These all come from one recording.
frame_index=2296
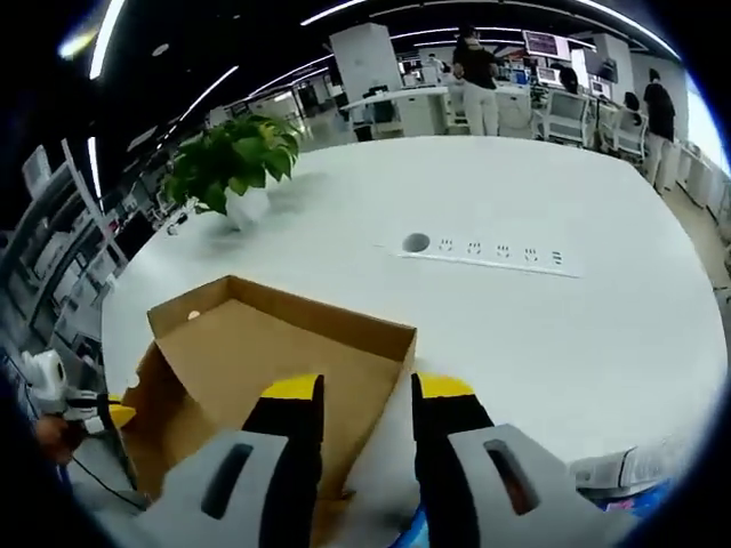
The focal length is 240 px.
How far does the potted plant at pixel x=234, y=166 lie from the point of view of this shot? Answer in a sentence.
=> The distance between the lens and the potted plant at pixel x=234, y=166 is 0.429 m.
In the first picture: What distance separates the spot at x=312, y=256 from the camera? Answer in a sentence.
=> Relative to the camera, the spot at x=312, y=256 sits at a depth of 0.399 m.
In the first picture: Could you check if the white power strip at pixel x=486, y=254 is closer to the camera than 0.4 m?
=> Yep
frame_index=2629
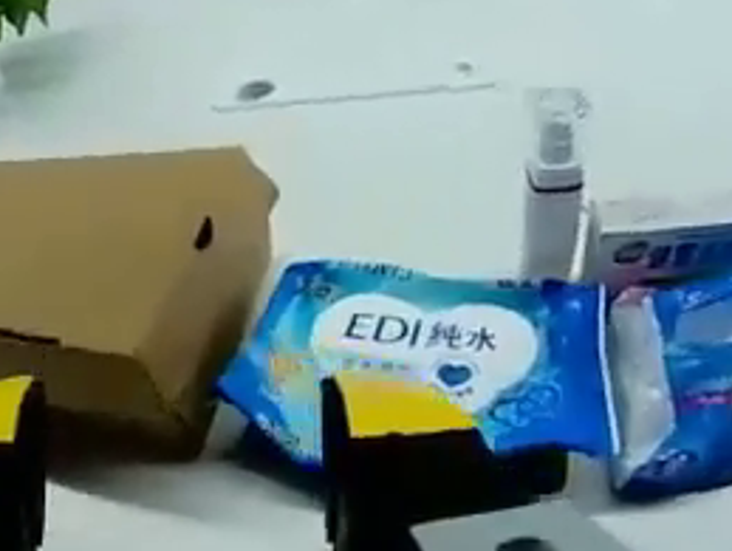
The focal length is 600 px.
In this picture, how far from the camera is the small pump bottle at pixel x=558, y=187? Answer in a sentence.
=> The camera is separated from the small pump bottle at pixel x=558, y=187 by 0.281 m.
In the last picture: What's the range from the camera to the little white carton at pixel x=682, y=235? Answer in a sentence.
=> The distance between the camera and the little white carton at pixel x=682, y=235 comes out to 0.276 m.
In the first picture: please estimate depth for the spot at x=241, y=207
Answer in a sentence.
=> Seen from the camera, the spot at x=241, y=207 lies at a depth of 0.527 m.
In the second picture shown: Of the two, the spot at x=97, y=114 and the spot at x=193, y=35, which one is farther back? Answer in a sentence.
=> Of the spot at x=97, y=114 and the spot at x=193, y=35, the one sitting further away is the spot at x=193, y=35.
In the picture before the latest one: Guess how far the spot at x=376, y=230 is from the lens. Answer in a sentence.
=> The spot at x=376, y=230 is at a depth of 0.403 m.
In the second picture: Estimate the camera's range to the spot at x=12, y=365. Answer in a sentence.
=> The distance between the camera and the spot at x=12, y=365 comes out to 0.256 m.
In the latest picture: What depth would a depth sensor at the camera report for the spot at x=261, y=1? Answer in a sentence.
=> Seen from the camera, the spot at x=261, y=1 lies at a depth of 0.769 m.
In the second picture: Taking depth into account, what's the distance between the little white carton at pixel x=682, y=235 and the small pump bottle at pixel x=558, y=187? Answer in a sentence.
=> The segment joining the little white carton at pixel x=682, y=235 and the small pump bottle at pixel x=558, y=187 has a length of 0.075 m.
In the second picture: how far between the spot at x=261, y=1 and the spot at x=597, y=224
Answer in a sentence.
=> In the real scene, the spot at x=261, y=1 and the spot at x=597, y=224 are separated by 0.657 m, point to point.
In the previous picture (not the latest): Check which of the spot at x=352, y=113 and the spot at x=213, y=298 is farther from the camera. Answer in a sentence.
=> Between the spot at x=352, y=113 and the spot at x=213, y=298, the more distant from the lens is the spot at x=352, y=113.
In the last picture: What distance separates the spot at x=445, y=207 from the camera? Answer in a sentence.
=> Along the camera's viewing axis, the spot at x=445, y=207 is 0.410 m out.
